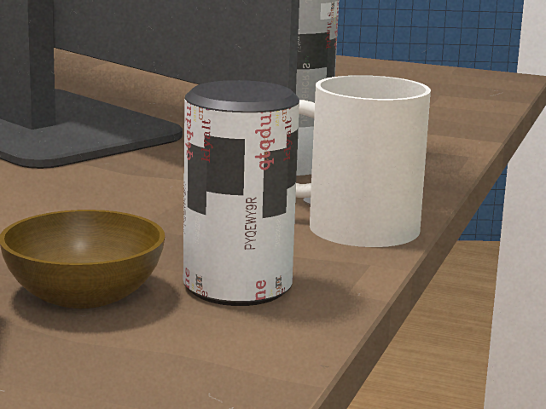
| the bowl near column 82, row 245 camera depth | 71.5cm. |
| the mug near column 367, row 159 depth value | 76.1cm. |
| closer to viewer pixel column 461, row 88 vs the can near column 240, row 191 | The can near column 240, row 191. |
